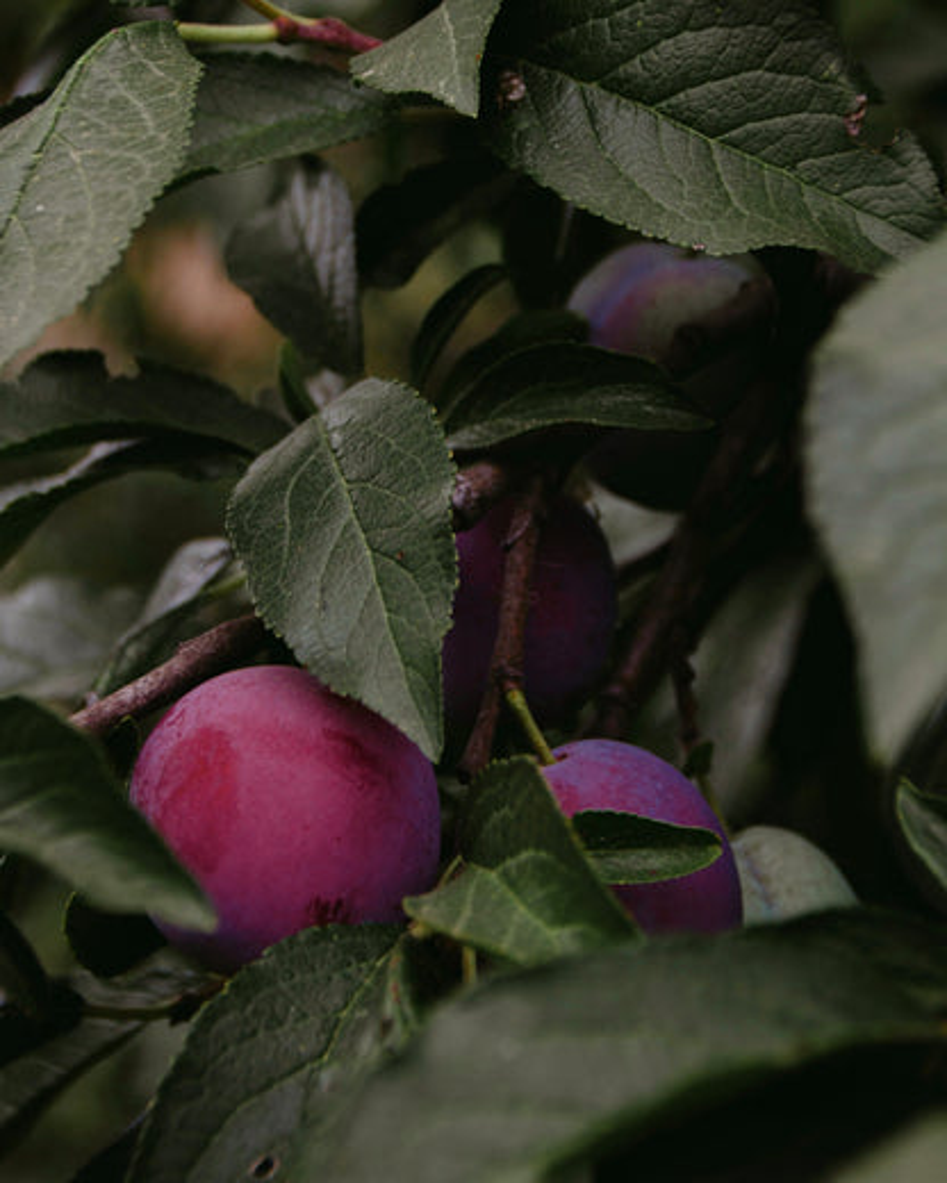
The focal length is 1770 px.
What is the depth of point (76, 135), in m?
0.25
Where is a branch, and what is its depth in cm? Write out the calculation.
Location: (690, 560)
Edges: (608, 733), (772, 387)
Size in the image = sqrt((772 - 608)^2 + (733 - 387)^2) = 383 px
Physical size: about 7.4 cm
Depth = focal length * physical size / size in the image = 1770 * 7.4 / 383 = 34.2 cm
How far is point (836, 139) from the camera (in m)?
0.26
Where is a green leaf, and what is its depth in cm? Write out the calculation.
Location: (356, 551)
Edges: (338, 401), (433, 756)
Size in the image = sqrt((433 - 338)^2 + (756 - 401)^2) = 367 px
Physical size: about 5.0 cm
Depth = focal length * physical size / size in the image = 1770 * 5.0 / 367 = 24.1 cm
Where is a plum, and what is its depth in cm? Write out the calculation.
Location: (287, 808)
Edges: (149, 738), (431, 883)
Size in the image = sqrt((431 - 149)^2 + (883 - 738)^2) = 317 px
Physical size: about 4.3 cm
Depth = focal length * physical size / size in the image = 1770 * 4.3 / 317 = 24.0 cm
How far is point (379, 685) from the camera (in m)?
0.23
